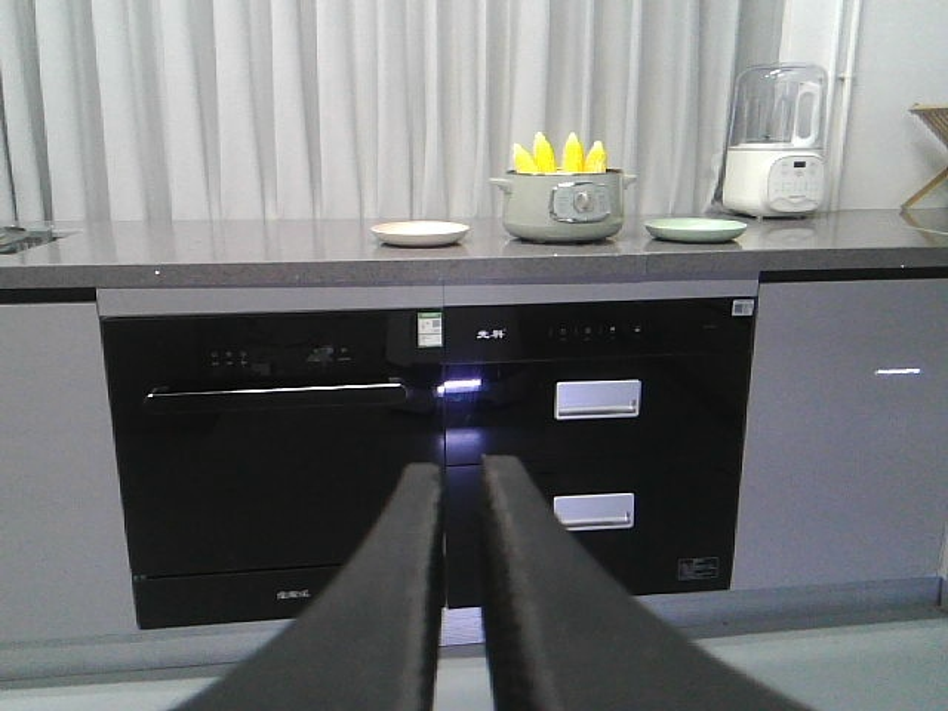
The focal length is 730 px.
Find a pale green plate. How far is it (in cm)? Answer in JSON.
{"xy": [696, 228], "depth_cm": 154.8}
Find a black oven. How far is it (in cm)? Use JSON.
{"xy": [268, 446], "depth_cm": 135.2}
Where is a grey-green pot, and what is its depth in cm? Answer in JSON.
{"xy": [563, 208], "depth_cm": 138.3}
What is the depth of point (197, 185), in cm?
185.3
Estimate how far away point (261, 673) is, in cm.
6.5
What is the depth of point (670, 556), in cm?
151.1
